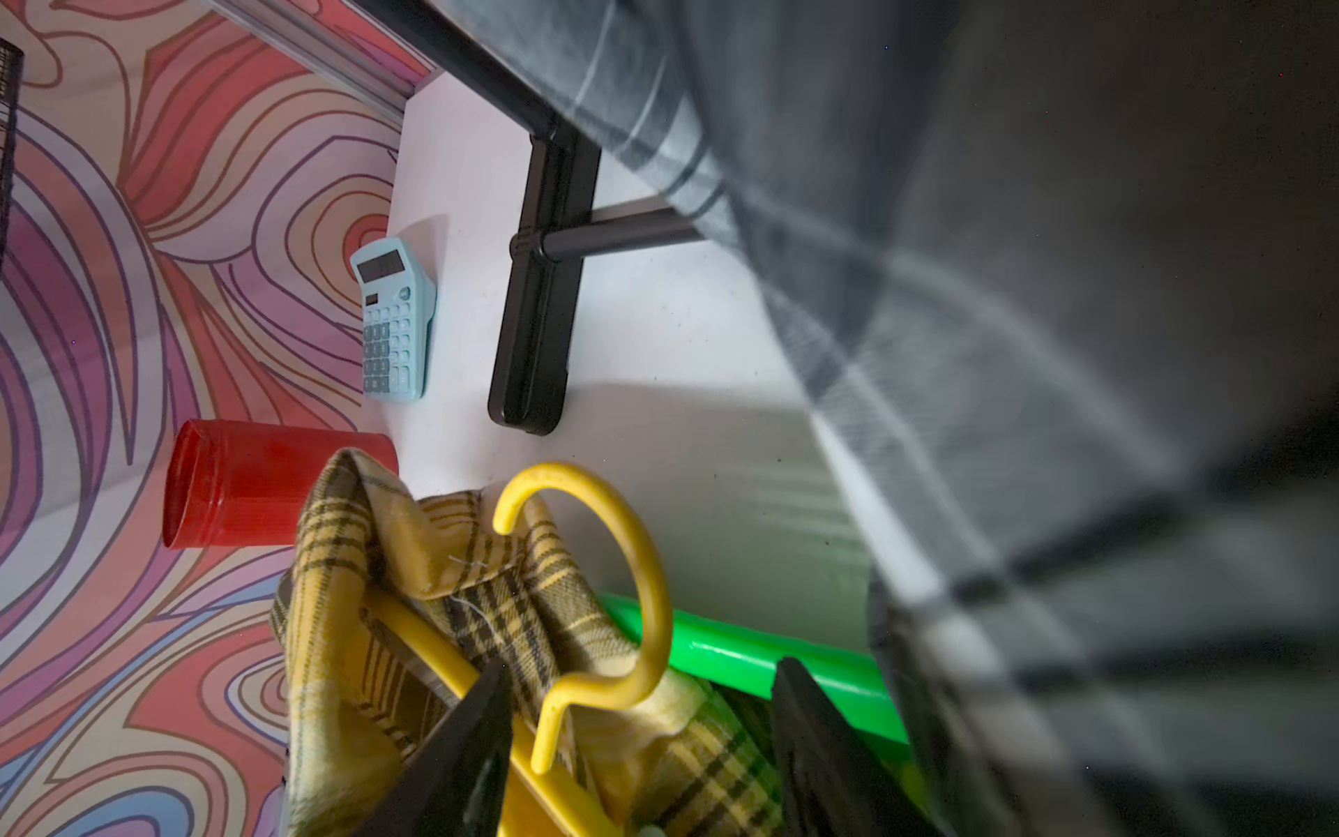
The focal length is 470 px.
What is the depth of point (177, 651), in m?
0.485
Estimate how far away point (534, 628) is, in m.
0.166
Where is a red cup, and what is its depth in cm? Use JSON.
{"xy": [245, 493], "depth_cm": 37.5}
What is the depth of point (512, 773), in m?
0.077
